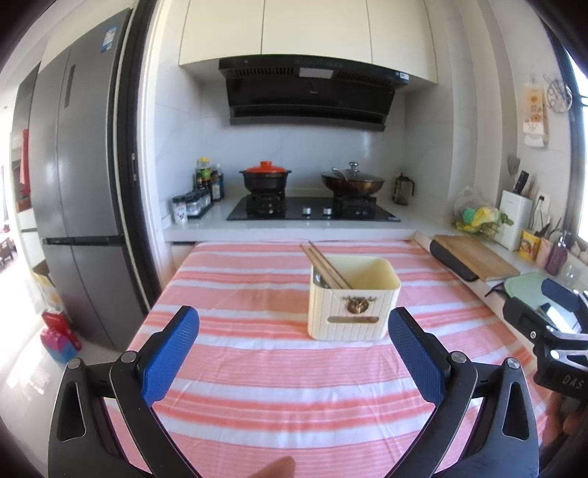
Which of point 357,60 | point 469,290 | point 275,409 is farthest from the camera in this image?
point 357,60

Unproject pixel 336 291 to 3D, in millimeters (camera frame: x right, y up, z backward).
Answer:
(71, -78, -356)

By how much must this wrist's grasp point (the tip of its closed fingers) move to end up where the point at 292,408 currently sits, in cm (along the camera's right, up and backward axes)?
(0.1, -20.8, -13.9)

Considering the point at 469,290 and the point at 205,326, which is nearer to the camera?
the point at 205,326

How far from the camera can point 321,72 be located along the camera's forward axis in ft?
2.72

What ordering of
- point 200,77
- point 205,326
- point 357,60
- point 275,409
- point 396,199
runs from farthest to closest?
point 396,199, point 200,77, point 357,60, point 205,326, point 275,409

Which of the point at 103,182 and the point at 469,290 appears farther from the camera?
the point at 103,182

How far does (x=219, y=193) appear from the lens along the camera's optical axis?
1.19 metres

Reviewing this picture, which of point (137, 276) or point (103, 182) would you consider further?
point (137, 276)

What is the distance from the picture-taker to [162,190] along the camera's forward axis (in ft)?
2.52

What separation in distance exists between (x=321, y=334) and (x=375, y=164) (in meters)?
1.19

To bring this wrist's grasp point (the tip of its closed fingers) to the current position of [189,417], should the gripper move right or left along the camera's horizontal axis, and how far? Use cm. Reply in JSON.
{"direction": "left", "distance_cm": 15.0}

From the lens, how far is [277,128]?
1.18 m

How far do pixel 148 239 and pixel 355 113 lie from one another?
3.830 feet

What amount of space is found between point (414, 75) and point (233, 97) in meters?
0.91

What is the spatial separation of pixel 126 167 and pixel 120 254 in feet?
1.22

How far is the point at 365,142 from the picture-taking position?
1.23m

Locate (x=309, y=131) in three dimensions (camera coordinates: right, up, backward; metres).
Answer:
(0.101, 0.648, -1.197)

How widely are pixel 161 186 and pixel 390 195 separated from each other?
129.2 centimetres

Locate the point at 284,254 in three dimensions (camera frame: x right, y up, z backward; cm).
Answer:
(-2.4, -3.5, -73.6)

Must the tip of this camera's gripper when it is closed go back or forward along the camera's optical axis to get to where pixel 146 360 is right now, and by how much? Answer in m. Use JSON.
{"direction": "back", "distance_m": 0.067}

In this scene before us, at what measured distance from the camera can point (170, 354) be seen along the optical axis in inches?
3.02

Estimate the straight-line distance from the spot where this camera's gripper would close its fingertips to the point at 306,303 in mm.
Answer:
393

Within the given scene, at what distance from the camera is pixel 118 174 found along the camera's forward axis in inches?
24.16

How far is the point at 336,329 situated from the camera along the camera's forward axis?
38.8cm

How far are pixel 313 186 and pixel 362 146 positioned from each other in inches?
15.61

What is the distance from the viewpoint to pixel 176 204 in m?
0.81
